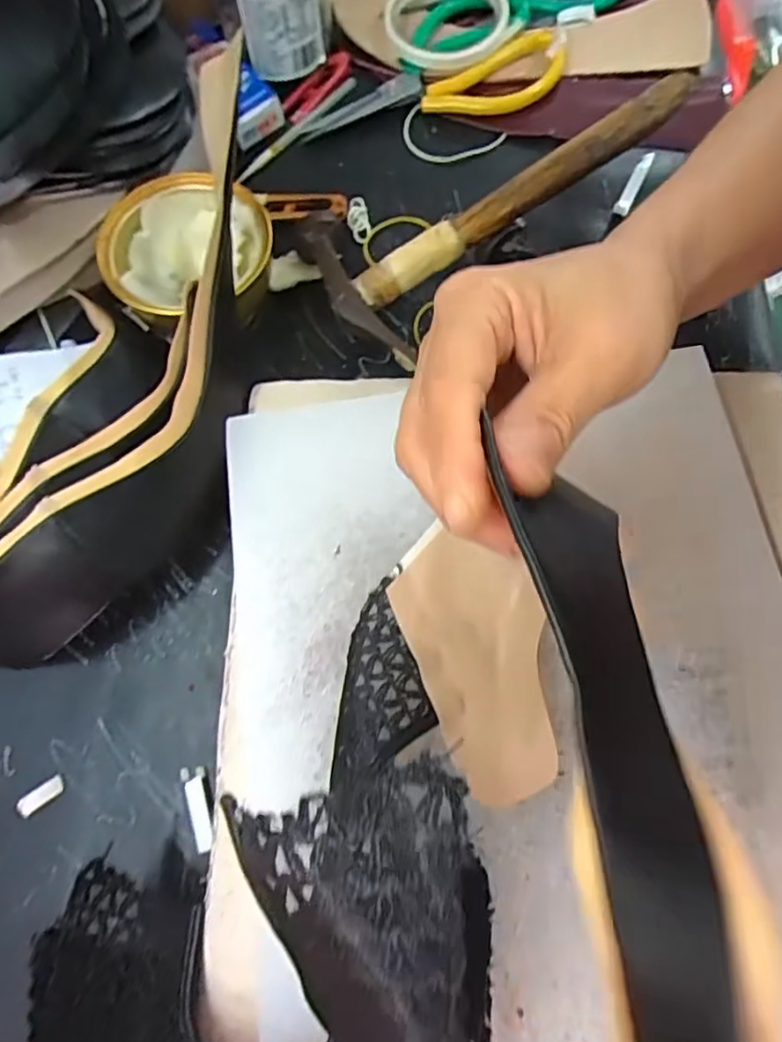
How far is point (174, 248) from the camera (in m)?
0.354
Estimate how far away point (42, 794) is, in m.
0.320
